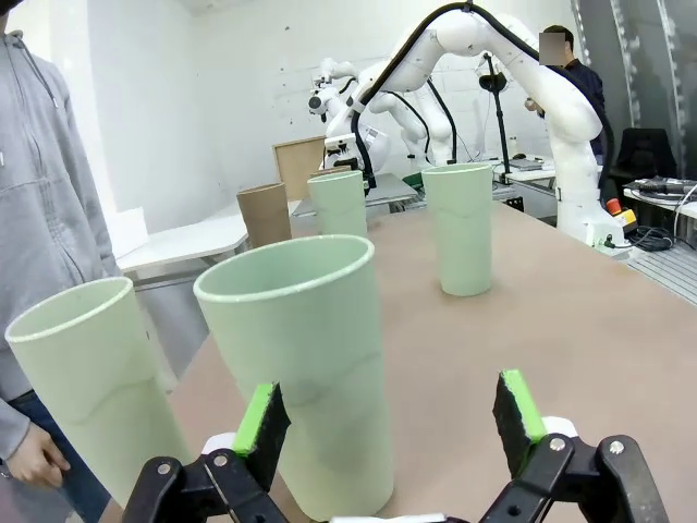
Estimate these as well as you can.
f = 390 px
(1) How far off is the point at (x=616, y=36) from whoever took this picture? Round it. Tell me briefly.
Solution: Measured from the camera, the point at (x=616, y=36) is 2.98 m away.
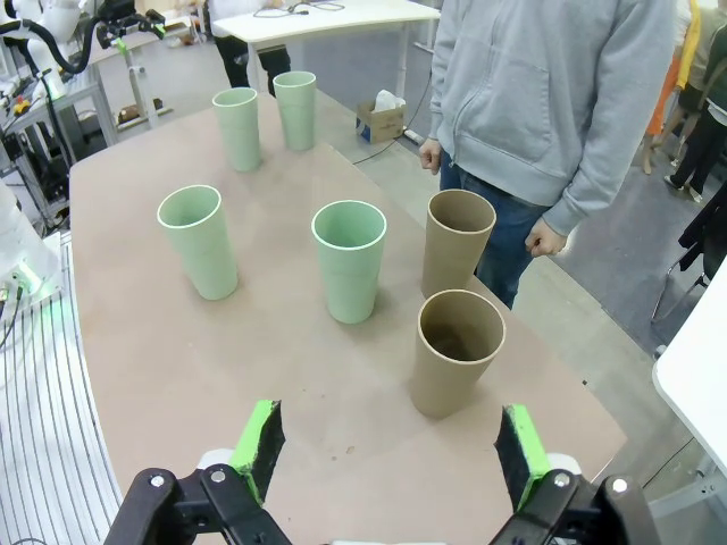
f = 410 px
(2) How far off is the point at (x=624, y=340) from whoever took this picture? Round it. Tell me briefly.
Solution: Measured from the camera, the point at (x=624, y=340) is 1.42 m away.
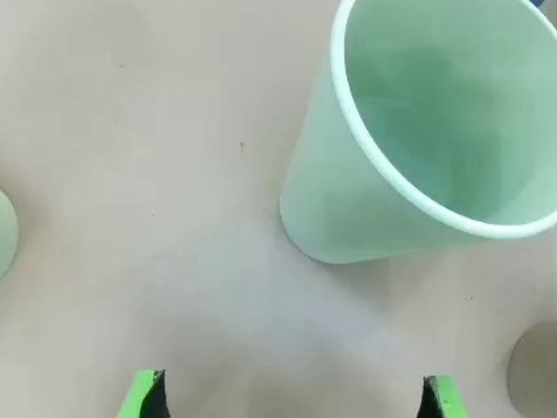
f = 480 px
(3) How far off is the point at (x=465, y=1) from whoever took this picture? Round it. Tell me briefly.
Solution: Measured from the camera, the point at (x=465, y=1) is 0.12 m away.
